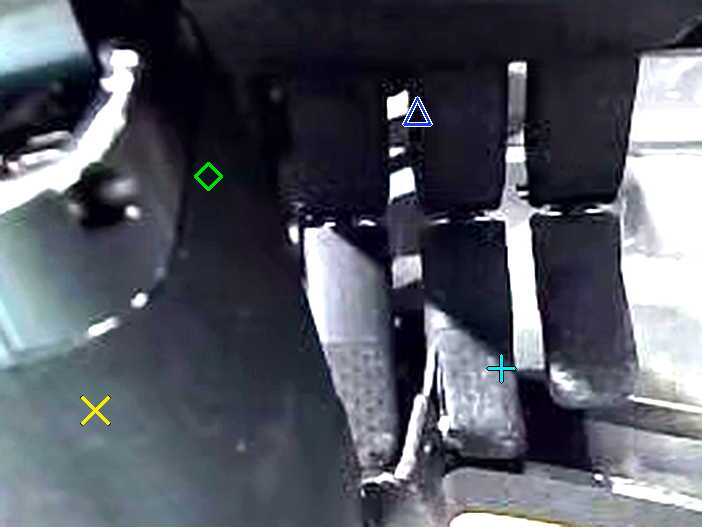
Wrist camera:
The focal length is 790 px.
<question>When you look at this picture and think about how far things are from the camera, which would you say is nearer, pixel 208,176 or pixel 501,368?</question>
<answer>Pixel 208,176</answer>
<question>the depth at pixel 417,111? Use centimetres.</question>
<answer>About 11.8 cm</answer>
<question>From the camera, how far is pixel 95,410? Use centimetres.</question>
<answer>About 6.1 cm</answer>
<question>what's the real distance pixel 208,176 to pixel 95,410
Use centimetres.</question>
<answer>About 2.0 cm</answer>
